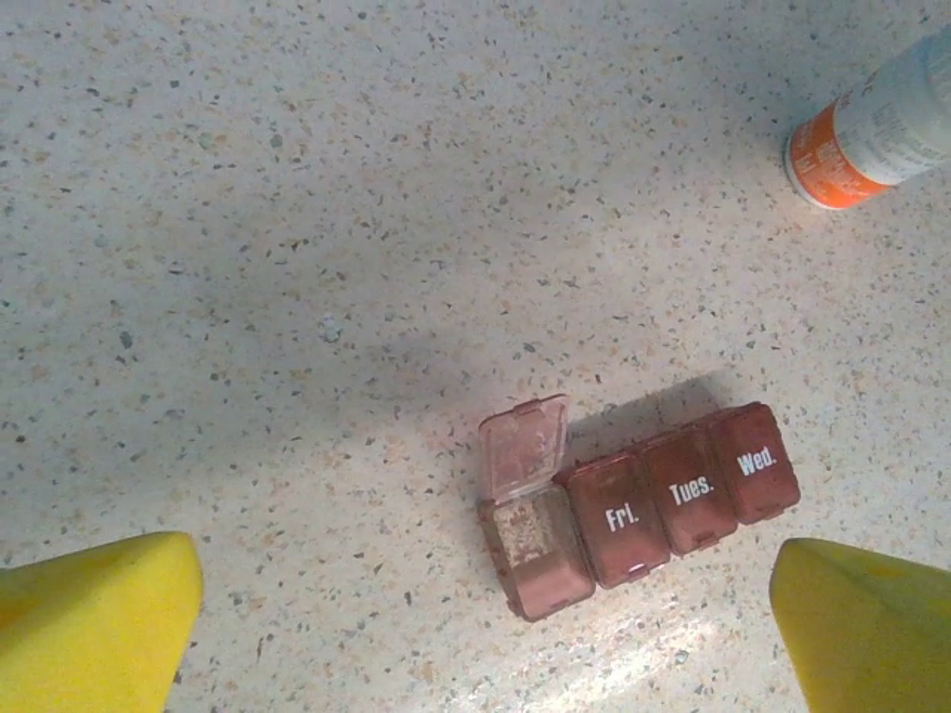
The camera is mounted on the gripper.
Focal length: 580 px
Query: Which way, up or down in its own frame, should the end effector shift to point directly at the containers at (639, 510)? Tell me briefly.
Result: Go down.
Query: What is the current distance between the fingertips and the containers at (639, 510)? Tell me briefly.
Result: The containers sit 11.4 centimeters from the gripper's fingertips.
